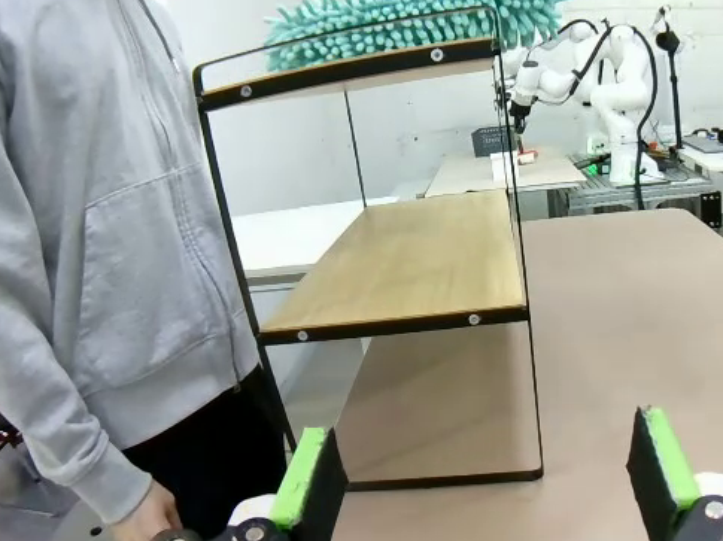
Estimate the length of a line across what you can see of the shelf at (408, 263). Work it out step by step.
Real span ≈ 19.6 cm
Opposite edges: (306, 275), (520, 251)
Span in pixels = √((520 - 306)² + (275 - 251)²) = 215 px
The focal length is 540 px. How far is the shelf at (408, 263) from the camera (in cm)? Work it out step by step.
Depth = focal length · real span / span in pixels = 540 · 19.6 / 215 = 49.2 cm
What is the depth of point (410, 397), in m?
0.572
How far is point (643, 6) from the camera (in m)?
3.275
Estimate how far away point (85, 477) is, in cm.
38.6
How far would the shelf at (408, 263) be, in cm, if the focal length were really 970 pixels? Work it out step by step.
Depth = focal length · real span / span in pixels = 970 · 19.6 / 215 = 88.4 cm
